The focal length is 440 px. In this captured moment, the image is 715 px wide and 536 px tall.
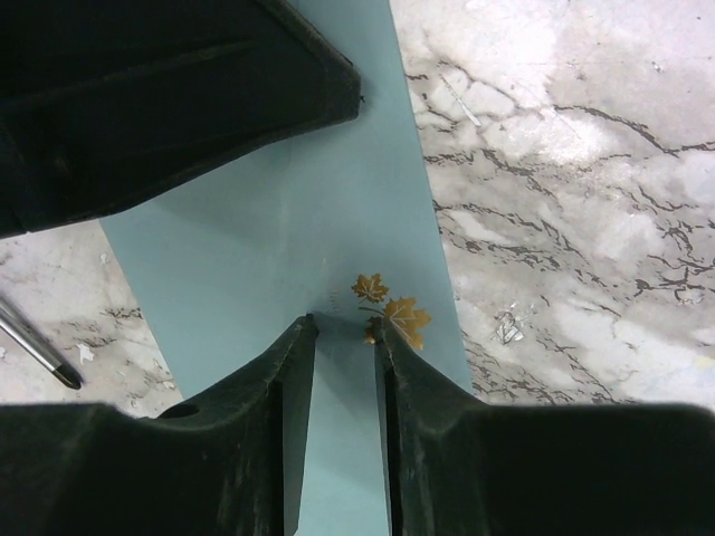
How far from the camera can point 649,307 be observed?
13.9 centimetres

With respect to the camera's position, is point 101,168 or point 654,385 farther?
point 654,385

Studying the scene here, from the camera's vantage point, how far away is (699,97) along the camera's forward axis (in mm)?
116

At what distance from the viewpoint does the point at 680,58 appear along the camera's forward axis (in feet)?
0.37

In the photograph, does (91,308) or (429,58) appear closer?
(429,58)

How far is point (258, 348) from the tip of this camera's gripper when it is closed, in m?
0.04

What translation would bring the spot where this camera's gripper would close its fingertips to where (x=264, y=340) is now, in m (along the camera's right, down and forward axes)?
(-0.029, 0.005, 0.010)

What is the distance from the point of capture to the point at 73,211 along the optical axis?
0.267 feet

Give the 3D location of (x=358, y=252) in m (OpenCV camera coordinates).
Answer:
(-0.001, -0.006, 0.142)

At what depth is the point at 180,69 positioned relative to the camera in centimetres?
8.6

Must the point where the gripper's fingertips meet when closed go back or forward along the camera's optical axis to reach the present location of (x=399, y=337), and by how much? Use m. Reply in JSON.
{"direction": "back", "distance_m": 0.026}

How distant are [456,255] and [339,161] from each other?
0.154 ft

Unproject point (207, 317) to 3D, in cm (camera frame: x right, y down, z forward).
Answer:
(-5.6, 1.7, 15.9)

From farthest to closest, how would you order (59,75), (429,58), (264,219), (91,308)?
(91,308)
(264,219)
(429,58)
(59,75)

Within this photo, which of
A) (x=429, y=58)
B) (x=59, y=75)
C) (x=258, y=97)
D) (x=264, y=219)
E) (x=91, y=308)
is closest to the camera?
(x=59, y=75)

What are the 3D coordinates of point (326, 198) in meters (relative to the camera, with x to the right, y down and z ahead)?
(-0.011, -0.023, 0.137)

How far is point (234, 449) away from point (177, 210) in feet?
0.33

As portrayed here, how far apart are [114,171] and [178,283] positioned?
2.83 inches

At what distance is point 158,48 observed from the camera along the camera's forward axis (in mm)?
83

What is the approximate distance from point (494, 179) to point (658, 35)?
0.05m

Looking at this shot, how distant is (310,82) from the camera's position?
0.344 feet

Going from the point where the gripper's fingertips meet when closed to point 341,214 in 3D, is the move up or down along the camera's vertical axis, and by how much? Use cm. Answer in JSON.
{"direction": "up", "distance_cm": 3.7}

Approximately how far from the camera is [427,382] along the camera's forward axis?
8.9cm

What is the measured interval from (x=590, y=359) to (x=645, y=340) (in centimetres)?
1.8

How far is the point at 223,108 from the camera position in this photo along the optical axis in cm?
9.7

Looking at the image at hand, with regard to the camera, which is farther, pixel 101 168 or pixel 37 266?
pixel 37 266

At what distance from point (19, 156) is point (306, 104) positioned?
0.06 m
